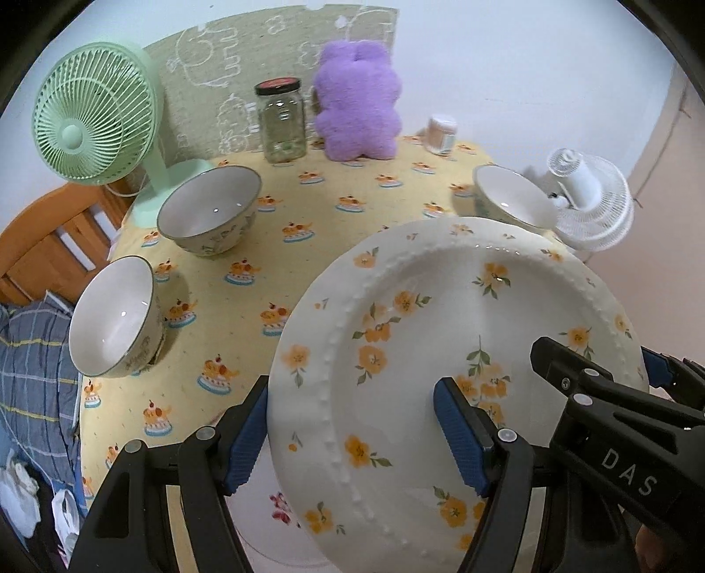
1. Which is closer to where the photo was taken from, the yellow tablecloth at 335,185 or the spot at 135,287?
The spot at 135,287 is closer to the camera.
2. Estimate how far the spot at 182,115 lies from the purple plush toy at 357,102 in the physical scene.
Looks like 31.3 cm.
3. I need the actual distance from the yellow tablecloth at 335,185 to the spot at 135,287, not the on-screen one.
Close to 28.9 cm.
